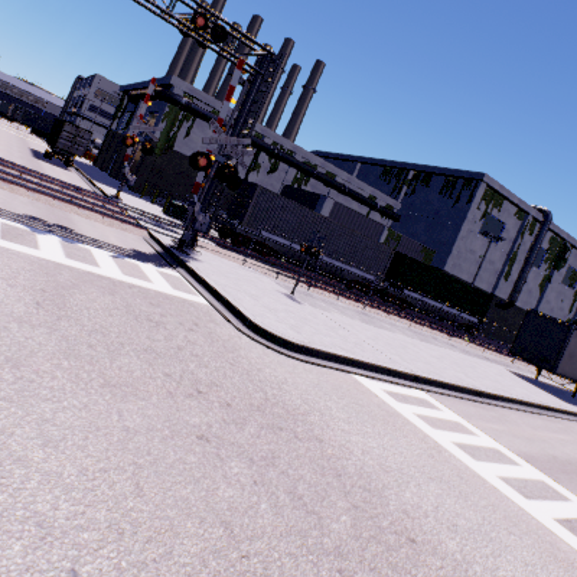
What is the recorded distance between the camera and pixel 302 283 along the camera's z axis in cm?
2472

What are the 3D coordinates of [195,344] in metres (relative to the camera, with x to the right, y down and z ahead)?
(-1.76, 0.99, 8.84)

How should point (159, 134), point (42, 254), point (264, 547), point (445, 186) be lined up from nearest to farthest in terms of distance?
point (264, 547) < point (42, 254) < point (159, 134) < point (445, 186)

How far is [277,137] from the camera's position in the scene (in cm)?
4425

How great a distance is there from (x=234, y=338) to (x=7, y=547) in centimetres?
716

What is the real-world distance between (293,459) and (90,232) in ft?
37.5

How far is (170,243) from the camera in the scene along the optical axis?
1852 cm

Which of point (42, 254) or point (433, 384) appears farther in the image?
point (433, 384)

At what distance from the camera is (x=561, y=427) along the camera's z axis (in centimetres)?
1779

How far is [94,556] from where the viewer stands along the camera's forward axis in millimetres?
3516

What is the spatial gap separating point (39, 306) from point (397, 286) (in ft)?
99.0

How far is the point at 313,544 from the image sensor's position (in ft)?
15.7

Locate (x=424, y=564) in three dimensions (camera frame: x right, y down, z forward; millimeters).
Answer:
(1421, 2849, 5339)

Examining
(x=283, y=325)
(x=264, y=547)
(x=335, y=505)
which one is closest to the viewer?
(x=264, y=547)

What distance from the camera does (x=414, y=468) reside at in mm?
7803

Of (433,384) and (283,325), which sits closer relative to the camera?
(283,325)

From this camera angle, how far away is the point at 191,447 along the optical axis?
5.41 metres

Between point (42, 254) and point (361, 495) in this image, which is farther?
point (42, 254)

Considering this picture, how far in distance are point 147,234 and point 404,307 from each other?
23019mm

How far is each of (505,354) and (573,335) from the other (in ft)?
39.8

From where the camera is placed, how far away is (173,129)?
39810 millimetres

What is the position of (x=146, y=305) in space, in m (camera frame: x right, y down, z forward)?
(-3.03, 0.30, 9.84)

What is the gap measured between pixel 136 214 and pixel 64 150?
1755cm
